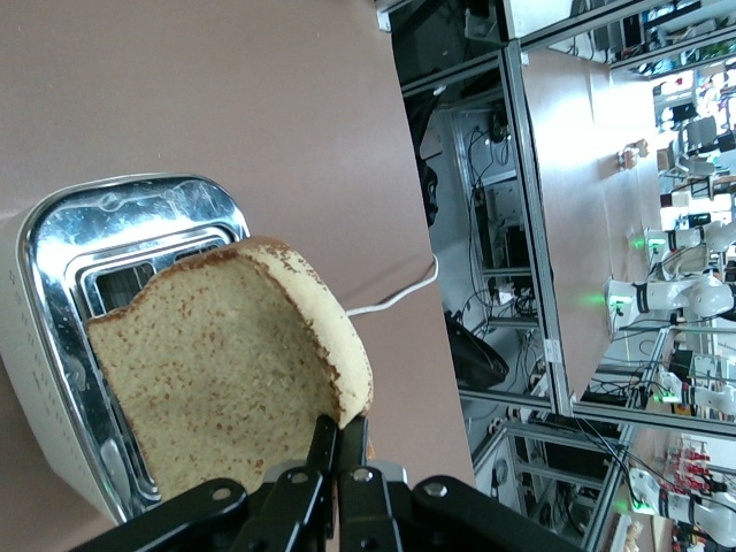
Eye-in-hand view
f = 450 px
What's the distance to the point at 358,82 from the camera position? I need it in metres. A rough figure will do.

0.73 m

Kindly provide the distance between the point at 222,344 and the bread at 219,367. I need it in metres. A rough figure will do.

0.01 m

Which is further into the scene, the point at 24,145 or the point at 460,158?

The point at 460,158

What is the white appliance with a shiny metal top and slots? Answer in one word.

Toaster

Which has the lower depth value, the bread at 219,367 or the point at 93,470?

The bread at 219,367

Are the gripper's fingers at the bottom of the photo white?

No, the gripper's fingers are black.

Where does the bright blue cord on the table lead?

The cord on the table is white, not blue, and it runs off the table's edge.

